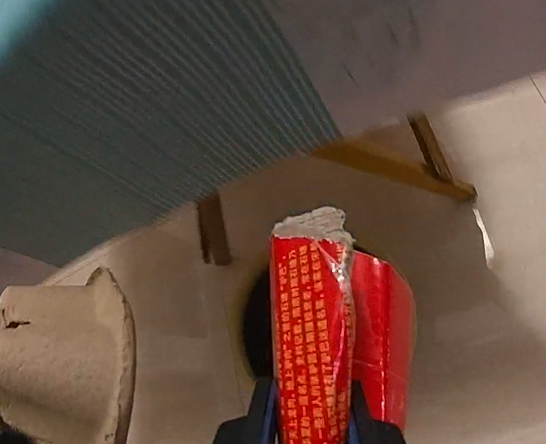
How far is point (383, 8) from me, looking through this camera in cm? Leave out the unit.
11.4
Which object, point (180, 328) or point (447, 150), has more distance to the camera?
point (180, 328)
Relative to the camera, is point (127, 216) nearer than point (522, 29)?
no
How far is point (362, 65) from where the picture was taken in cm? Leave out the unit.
13.9
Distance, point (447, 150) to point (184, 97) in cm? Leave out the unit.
61.6
